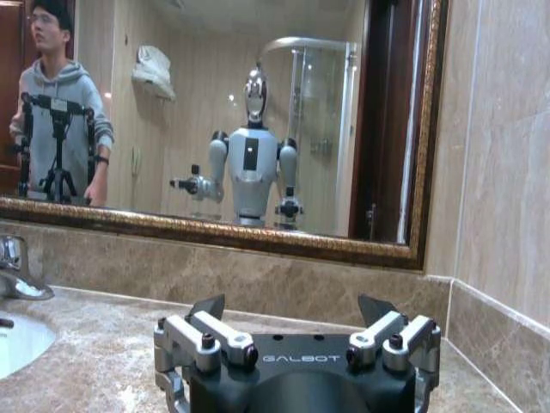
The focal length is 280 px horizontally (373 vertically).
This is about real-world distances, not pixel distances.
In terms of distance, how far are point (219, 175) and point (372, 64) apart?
106.9cm

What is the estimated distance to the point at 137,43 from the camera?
2371mm

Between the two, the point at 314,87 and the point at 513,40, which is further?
the point at 314,87

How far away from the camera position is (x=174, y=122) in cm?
290.6

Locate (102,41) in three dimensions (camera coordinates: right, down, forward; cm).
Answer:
(-129.0, -94.9, 206.9)

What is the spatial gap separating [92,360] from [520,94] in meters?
0.938

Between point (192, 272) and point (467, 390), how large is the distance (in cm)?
65.8

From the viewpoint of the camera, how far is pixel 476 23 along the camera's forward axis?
691 millimetres

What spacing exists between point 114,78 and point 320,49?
5.470 feet

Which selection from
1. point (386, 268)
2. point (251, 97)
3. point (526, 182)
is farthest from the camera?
point (251, 97)

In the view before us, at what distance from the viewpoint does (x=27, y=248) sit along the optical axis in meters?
0.775

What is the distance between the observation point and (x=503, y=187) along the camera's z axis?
2.006 ft

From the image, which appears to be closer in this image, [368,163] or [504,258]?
[504,258]

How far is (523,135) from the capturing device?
567mm

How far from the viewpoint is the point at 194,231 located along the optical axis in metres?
0.746

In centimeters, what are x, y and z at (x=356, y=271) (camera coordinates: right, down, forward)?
(21.2, 11.8, 74.6)

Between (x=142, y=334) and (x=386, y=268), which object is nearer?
(x=142, y=334)

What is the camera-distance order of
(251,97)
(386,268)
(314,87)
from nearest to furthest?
(386,268) < (251,97) < (314,87)

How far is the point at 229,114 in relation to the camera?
2.899m

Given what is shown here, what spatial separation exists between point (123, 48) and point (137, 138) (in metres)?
0.557

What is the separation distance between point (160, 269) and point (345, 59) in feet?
6.909

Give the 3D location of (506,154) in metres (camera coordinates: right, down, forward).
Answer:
(0.504, -0.095, 0.607)

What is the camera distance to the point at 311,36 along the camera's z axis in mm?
2713
